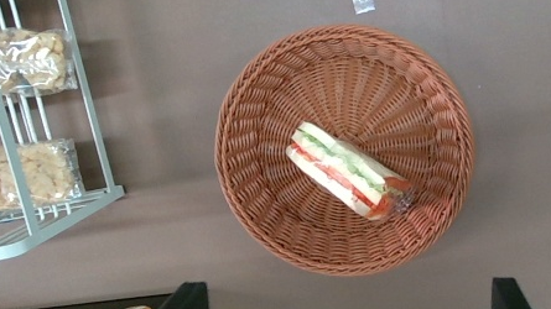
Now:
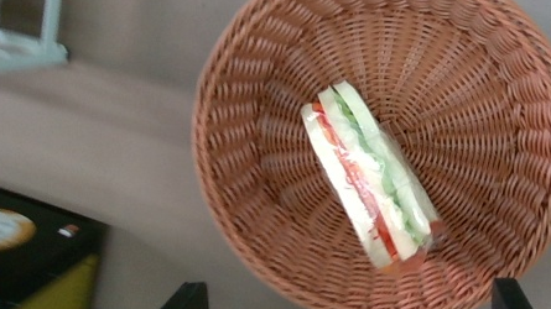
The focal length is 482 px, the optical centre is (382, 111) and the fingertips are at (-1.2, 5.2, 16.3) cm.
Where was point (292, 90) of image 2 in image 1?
[275, 143]
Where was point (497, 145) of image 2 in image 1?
[417, 116]
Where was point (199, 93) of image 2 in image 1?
[219, 170]
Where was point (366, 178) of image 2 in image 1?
[338, 171]
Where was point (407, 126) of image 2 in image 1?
[356, 131]
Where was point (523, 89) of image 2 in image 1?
[413, 75]
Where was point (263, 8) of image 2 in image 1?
[233, 101]
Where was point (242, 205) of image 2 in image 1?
[277, 230]
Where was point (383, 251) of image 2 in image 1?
[363, 205]
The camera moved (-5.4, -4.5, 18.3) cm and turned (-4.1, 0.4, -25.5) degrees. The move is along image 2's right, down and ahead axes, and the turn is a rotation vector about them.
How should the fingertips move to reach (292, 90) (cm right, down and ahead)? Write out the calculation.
Same point in image 1: (275, 143)
Lens distortion: small
Corrected for the turn = (275, 143) rotated by (4.1, -0.4, 25.5) degrees = (276, 60)
Shift in y = 60 − 90 = -30 px
Pixels from centre = 60 − 111 = -51 px
Depth = (focal length × move down − pixels from centre × move ahead) / shift = (482 × (-4.5) − (-51) × 18.3) / (-30) = (-2169 − (-933.3)) / (-30) = -1235.7 / (-30) = 41.2 cm
Right of the camera = (x − centre x) × depth / focal length = (292 − 382) × 41.2 / 482 = -7.7 cm
Down from the camera = (y − centre y) × depth / focal length = (90 − 111) × 41.2 / 482 = -1.8 cm
Offset = (right, down, depth) − fingertips = (-7.7, -1.8, 41.2) − (-1.2, 5.2, 16.3) = (-6.5, -7.0, 24.9) cm
Between the fingers? no
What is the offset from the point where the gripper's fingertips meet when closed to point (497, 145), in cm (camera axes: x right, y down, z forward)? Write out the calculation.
Same point in image 1: (417, 116)
Lens distortion: small
Corrected for the turn = (417, 116) rotated by (4.1, -0.4, 25.5) degrees = (416, 96)
Shift in x = 416 − 497 = -81 px
Pixels from centre = 416 − 382 = 34 px
Depth = (focal length × move right − pixels from centre × move ahead) / shift = (482 × (-5.4) − 34 × 18.3) / (-81) = (-2602.8 − 622.2) / (-81) = -3225 / (-81) = 39.8 cm
Right of the camera = (x − centre x) × depth / focal length = (497 − 382) × 39.8 / 482 = 9.5 cm
Down from the camera = (y − centre y) × depth / focal length = (145 − 111) × 39.8 / 482 = 2.8 cm
Offset = (right, down, depth) − fingertips = (9.5, 2.8, 39.8) − (-1.2, 5.2, 16.3) = (10.7, -2.4, 23.5) cm
Between the fingers? no
